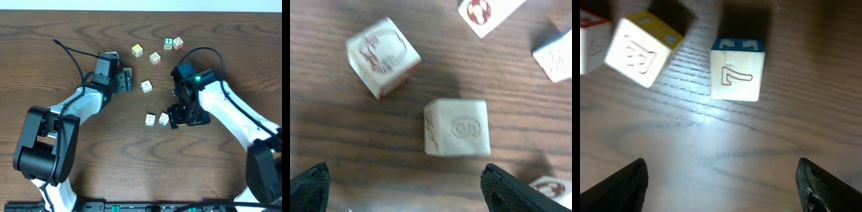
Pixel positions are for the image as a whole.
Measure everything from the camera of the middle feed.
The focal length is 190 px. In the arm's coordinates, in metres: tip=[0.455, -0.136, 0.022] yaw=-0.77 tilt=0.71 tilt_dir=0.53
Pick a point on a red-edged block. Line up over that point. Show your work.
Red-edged block: pixel (384, 56)
Where the gripper would land: (393, 168)
Offset right in the image ≈ -0.012 m
Offset up in the image ≈ 0.062 m
Image right, in the arm's axes = (cos(yaw), sin(yaw)) = (cos(-0.77), sin(-0.77)) = (0.718, -0.696)
Image up, in the arm's axes = (-sin(yaw), cos(yaw)) = (0.696, 0.718)
Move = offset right × image right + offset up × image up = -0.012 × (0.718, -0.696) + 0.062 × (0.696, 0.718) = (0.035, 0.053) m
Target = tip + move = (0.455, -0.136) + (0.035, 0.053) = (0.490, -0.083) m
Distance to move = √(0.035² + 0.053²) = 0.064 m
Lined up before the move (within 0.02 m)? 0.064 ≥ 0.02, so no
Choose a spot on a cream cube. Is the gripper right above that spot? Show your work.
Cream cube: pixel (457, 126)
Where the gripper would land: (393, 168)
Offset right in the image ≈ 0.030 m
Offset up in the image ≈ 0.025 m
Image right, in the arm's axes = (cos(yaw), sin(yaw)) = (cos(-0.77), sin(-0.77)) = (0.718, -0.696)
Image up, in the arm's axes = (-sin(yaw), cos(yaw)) = (0.696, 0.718)
Move = offset right × image right + offset up × image up = 0.030 × (0.718, -0.696) + 0.025 × (0.696, 0.718) = (0.039, -0.003) m
Target = tip + move = (0.455, -0.136) + (0.039, -0.003) = (0.494, -0.139) m
Distance to move = √(0.039² + (-0.003)²) = 0.039 m
Lined up (within 0.02 m)? 0.039 ≥ 0.02, so no
